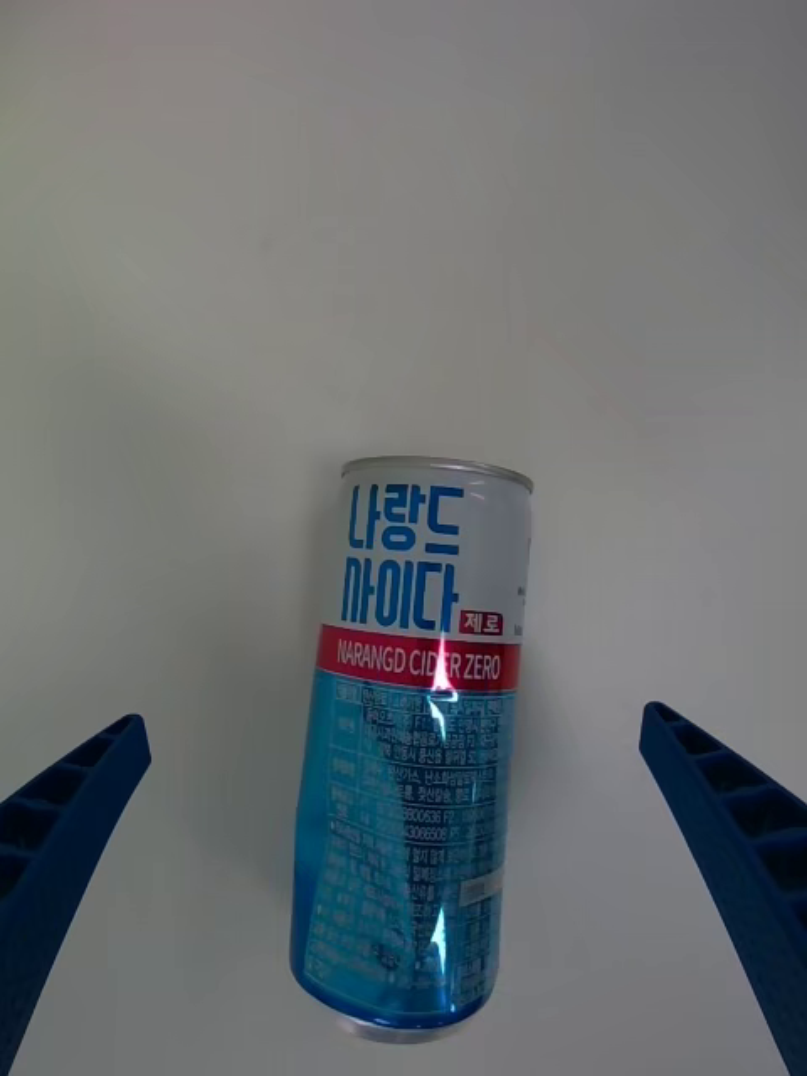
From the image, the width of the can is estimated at 0.052 m.
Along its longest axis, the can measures 0.129 m.
